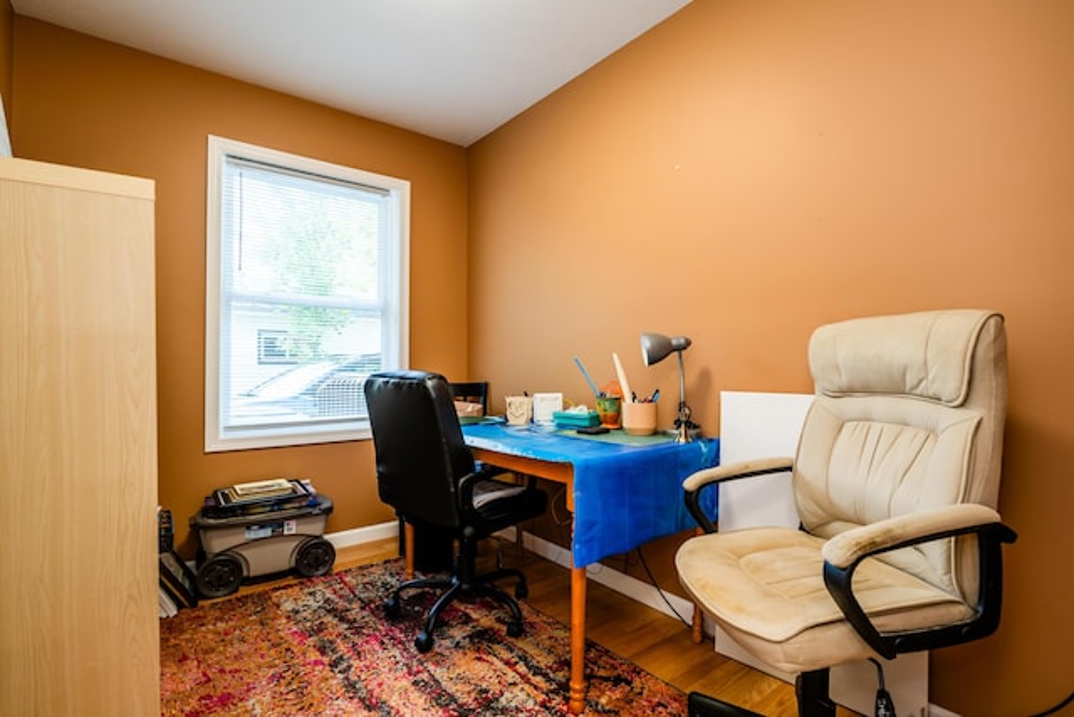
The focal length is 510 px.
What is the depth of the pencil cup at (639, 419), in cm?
215.6
